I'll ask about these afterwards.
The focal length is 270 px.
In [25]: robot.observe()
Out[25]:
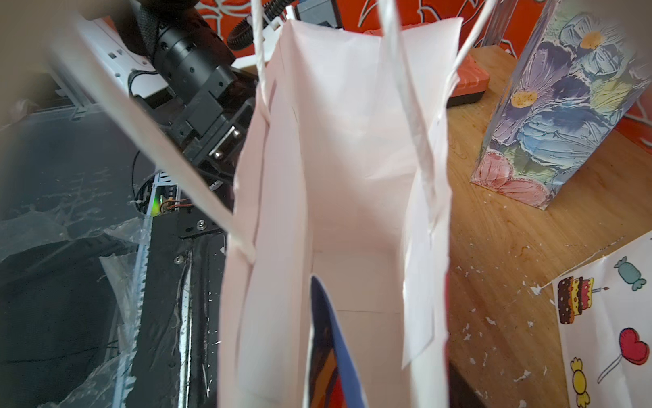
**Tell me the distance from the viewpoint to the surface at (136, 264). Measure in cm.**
about 37.1 cm

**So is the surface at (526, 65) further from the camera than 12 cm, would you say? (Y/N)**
Y

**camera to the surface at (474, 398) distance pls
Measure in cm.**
about 6.7 cm

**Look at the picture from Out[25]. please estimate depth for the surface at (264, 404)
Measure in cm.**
about 8.5 cm

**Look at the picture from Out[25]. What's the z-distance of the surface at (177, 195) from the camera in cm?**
about 43.7 cm

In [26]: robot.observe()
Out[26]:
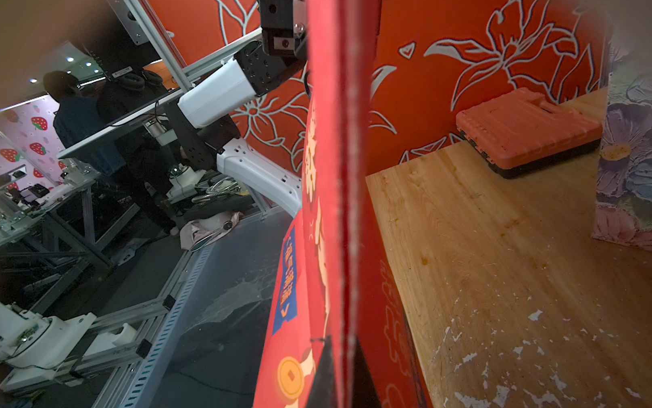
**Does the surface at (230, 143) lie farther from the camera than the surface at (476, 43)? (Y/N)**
N

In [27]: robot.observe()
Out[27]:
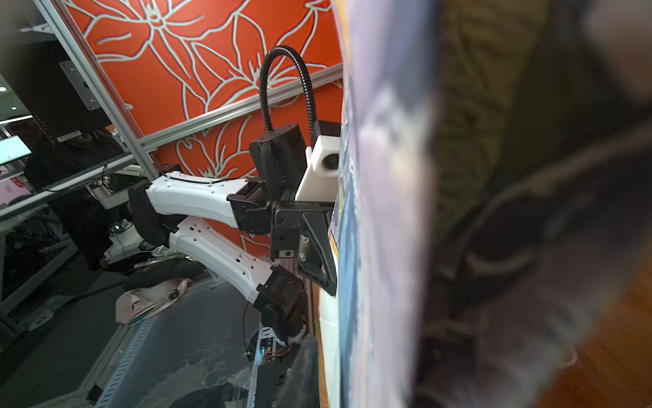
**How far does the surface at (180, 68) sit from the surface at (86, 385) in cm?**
about 71.5 cm

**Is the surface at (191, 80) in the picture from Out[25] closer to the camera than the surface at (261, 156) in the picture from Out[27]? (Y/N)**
Y

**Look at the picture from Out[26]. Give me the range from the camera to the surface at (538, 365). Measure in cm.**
about 31.6 cm

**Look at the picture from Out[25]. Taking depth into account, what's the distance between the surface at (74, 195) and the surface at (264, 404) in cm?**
about 52.7 cm

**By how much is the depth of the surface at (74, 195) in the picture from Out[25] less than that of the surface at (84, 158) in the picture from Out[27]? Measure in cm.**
35.1 cm

